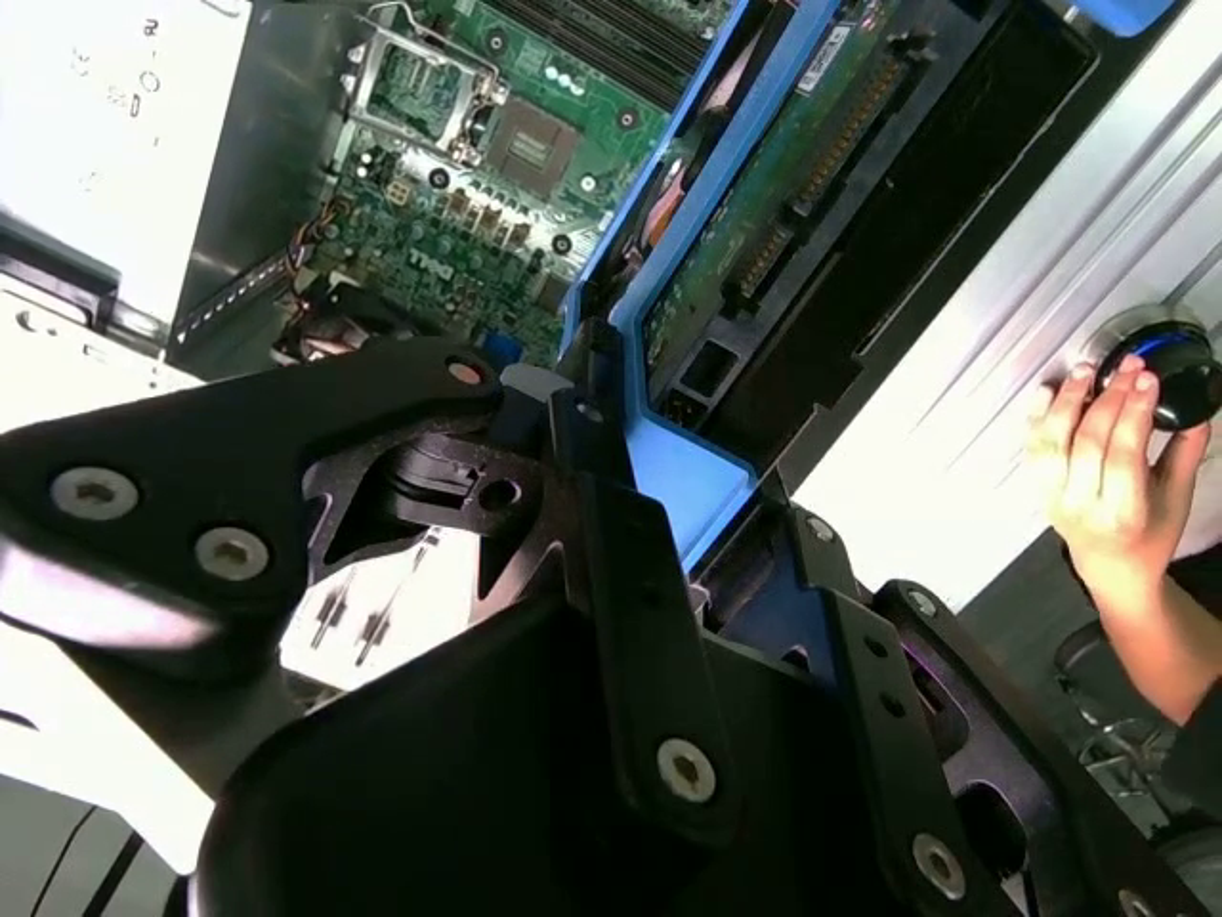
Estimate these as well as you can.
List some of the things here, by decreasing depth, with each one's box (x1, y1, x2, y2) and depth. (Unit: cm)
green circuit board: [311, 0, 668, 365]; 42.6 cm
green circuit board: [645, 0, 899, 376]; 12.1 cm

